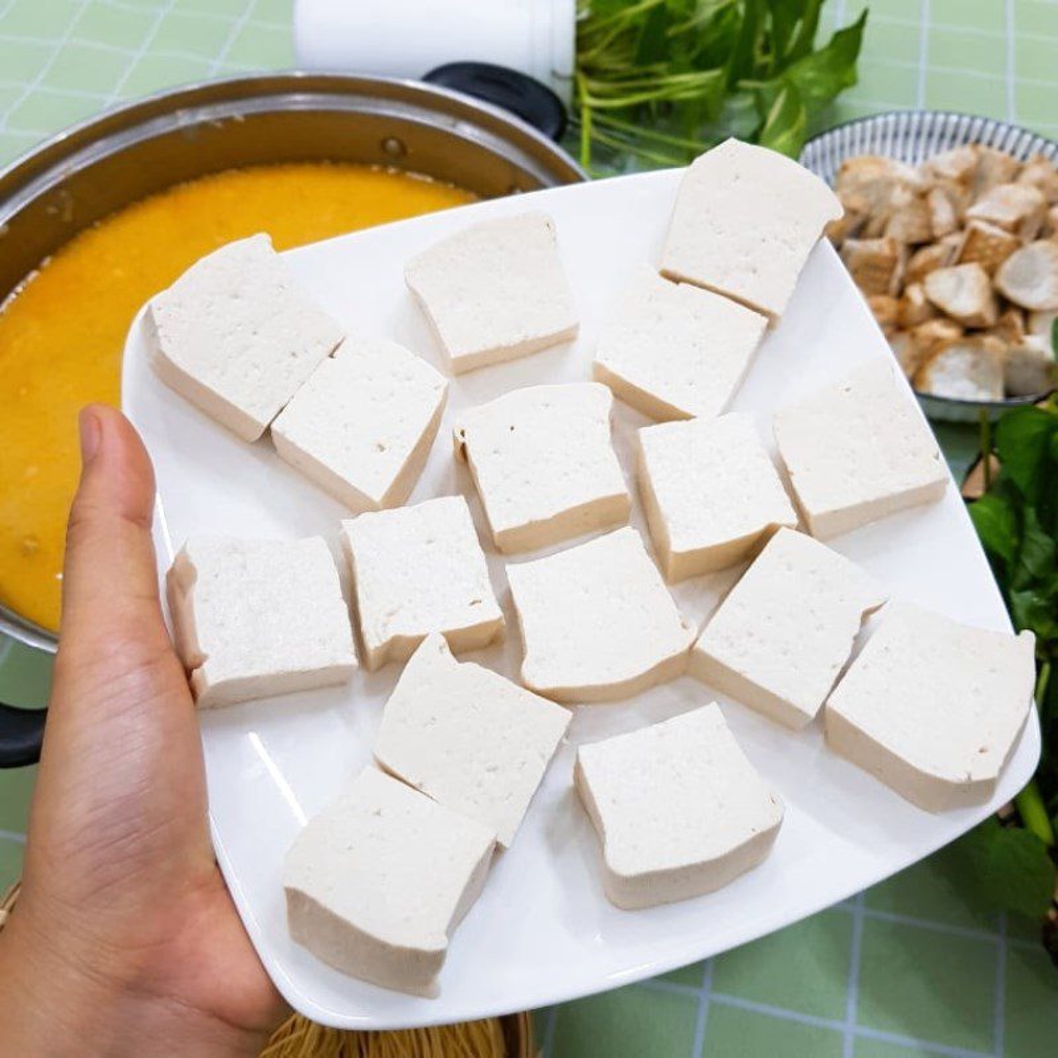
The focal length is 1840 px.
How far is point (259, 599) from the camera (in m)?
0.49
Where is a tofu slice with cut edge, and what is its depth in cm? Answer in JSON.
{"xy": [384, 881], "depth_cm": 46.5}
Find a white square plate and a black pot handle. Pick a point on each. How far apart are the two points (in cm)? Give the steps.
White square plate: at (553, 845), depth ≈ 48.5 cm
Black pot handle: at (505, 93), depth ≈ 70.0 cm
Difference across the image ≈ 24.9 cm
Depth difference = 70.0 − 48.5 = 21.5 cm
Straight-line distance = √(difference across the image² + depth difference²) = √(24.9² + 21.5²) = 32.9 cm
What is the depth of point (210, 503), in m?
0.52
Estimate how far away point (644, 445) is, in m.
0.52
